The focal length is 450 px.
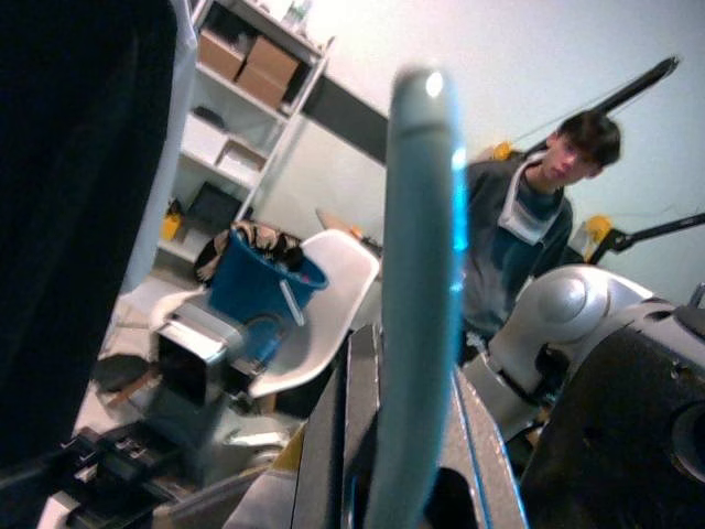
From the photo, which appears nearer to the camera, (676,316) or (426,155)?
(426,155)

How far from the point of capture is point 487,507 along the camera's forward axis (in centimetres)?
6.4

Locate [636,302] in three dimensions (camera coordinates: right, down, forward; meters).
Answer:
(0.187, 0.027, 0.286)

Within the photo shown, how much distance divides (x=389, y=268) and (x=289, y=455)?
36 mm

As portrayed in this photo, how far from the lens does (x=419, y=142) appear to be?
60mm

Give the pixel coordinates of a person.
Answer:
[528, 243]

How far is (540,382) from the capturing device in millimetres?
319

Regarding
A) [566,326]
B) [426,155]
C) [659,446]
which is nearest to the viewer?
[426,155]

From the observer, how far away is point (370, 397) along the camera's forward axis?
0.078 meters

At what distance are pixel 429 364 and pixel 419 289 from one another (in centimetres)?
1.1

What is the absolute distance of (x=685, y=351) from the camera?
0.704 ft

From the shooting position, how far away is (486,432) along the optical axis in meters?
0.074

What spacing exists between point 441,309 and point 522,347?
0.297 m

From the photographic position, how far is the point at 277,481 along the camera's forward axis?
0.228 ft

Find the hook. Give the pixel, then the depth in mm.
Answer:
(413, 277), 62 mm

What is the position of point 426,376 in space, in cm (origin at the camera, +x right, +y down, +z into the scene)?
(1.1, 1.6, 6.3)

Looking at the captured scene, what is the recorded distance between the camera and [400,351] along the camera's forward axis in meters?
0.064

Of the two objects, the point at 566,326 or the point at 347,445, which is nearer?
the point at 347,445

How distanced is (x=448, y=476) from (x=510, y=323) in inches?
11.95
